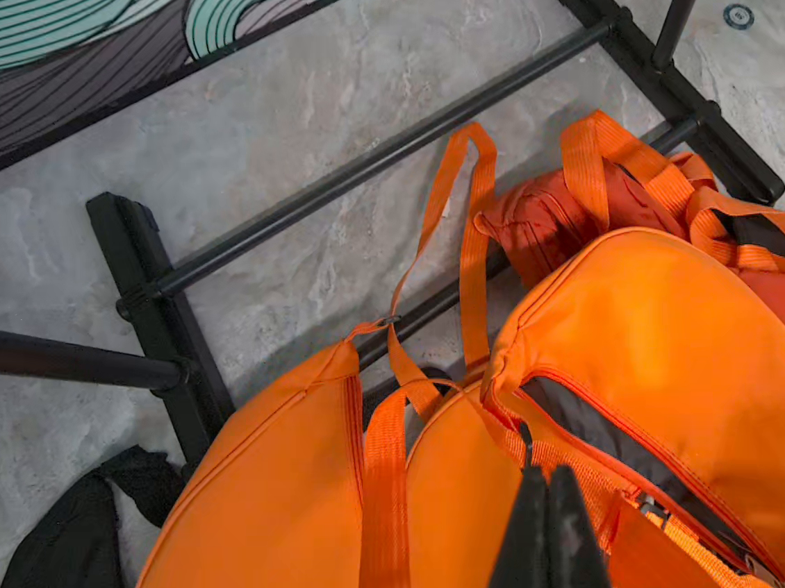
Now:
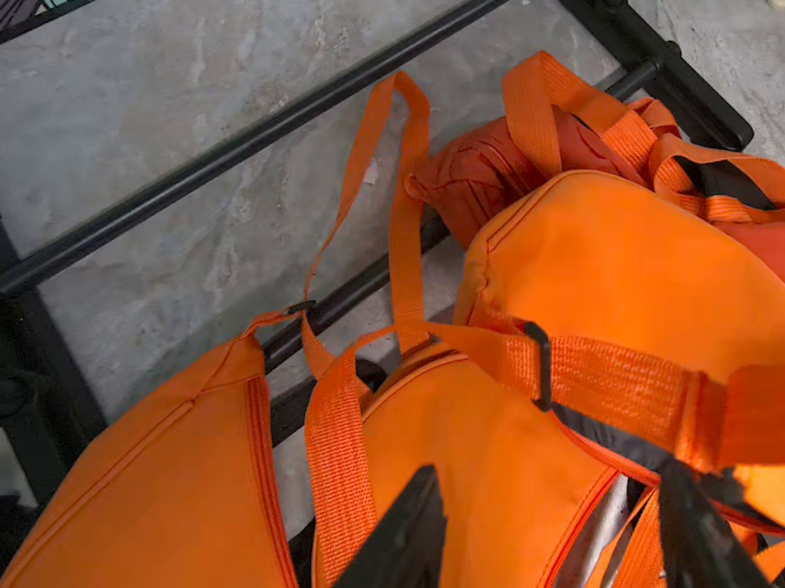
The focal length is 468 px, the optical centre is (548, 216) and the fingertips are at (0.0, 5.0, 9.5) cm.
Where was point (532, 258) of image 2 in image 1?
[566, 316]
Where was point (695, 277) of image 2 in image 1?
[714, 333]
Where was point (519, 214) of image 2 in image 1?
[560, 278]
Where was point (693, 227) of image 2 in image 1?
[719, 285]
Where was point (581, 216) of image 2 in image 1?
[616, 277]
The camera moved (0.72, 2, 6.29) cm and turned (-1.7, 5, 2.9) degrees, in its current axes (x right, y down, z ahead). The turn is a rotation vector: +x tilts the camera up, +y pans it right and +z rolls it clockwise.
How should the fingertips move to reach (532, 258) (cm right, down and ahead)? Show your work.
In image 1: (566, 316)
Lens distortion: small, but non-square pixels can throw off triangulation
Depth by eye ≈ 24.9 cm
Right of the camera = (x - centre x) × depth / focal length = (532 - 548) × 24.9 / 468 = -0.9 cm
Down from the camera = (y - centre y) × depth / focal length = (258 - 216) × 24.9 / 468 = 2.2 cm
From the fingertips = (right, down, depth) - fingertips = (-0.9, 2.2, 24.9) - (0.0, 5.0, 9.5) = (-0.9, -2.8, 15.4) cm
Between the fingers? no
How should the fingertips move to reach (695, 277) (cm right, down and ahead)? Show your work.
In image 1: (714, 333)
Lens distortion: small, but non-square pixels can throw off triangulation
Depth by eye ≈ 24.3 cm
Right of the camera ≈ 7.6 cm
Down from the camera ≈ 2.9 cm
From the fingertips = (right, down, depth) - fingertips = (7.6, 2.9, 24.3) - (0.0, 5.0, 9.5) = (7.6, -2.1, 14.8) cm
Between the fingers? no
